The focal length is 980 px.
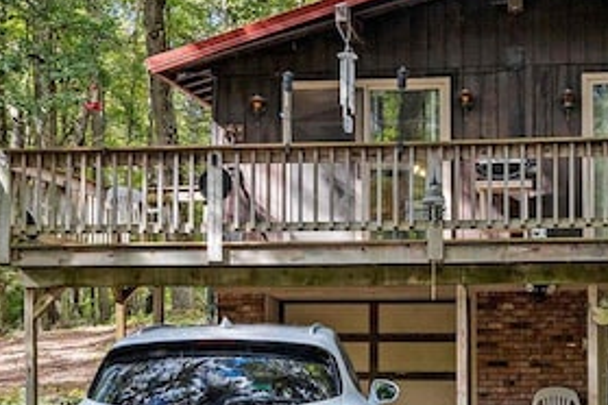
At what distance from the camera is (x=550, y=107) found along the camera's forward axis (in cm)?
1202

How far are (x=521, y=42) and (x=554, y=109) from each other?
0.95 meters

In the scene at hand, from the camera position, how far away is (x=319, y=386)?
5090mm

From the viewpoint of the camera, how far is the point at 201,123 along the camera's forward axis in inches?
1316

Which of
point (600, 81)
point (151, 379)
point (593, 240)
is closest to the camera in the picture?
point (151, 379)

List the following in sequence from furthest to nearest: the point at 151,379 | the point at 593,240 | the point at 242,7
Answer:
the point at 242,7
the point at 593,240
the point at 151,379

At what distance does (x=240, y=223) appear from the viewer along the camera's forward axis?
10387 millimetres

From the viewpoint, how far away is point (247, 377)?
5.10m

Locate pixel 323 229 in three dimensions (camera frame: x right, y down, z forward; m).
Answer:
(0.20, 0.27, 9.74)

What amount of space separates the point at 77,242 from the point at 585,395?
6.10m

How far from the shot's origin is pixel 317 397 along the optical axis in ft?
16.5

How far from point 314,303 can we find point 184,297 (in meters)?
13.1

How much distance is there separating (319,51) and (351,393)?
8191 mm

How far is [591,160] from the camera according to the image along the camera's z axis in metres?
9.35

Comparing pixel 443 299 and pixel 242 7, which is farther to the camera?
pixel 242 7

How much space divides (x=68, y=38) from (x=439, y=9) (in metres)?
12.1

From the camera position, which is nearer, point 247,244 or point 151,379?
point 151,379

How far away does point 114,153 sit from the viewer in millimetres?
10389

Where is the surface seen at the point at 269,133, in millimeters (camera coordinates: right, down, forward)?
(-420, -860, 12856)

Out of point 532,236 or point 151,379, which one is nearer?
point 151,379

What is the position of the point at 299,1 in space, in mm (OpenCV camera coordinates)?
(-49, -5314, 27010)

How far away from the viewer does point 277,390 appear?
504cm

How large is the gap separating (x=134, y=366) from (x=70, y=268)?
18.7 feet
